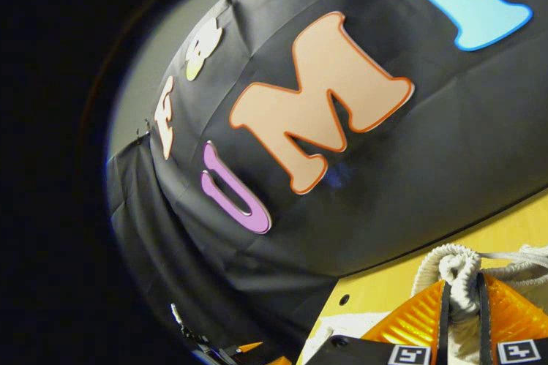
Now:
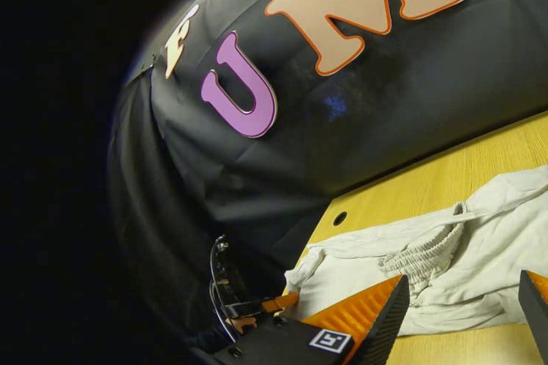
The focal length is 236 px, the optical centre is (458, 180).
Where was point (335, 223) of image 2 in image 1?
[340, 303]
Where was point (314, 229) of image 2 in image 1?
[324, 305]
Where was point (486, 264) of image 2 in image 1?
out of view
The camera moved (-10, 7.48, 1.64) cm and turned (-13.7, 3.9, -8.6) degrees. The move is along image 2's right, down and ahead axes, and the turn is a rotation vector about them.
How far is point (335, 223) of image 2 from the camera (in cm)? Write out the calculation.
In image 1: (340, 303)
Lens distortion: too large to triangulate
Depth by eye ≈ 58.3 cm
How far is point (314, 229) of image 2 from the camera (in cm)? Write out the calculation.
In image 1: (324, 305)
Lens distortion: too large to triangulate
Depth by eye ≈ 63.4 cm
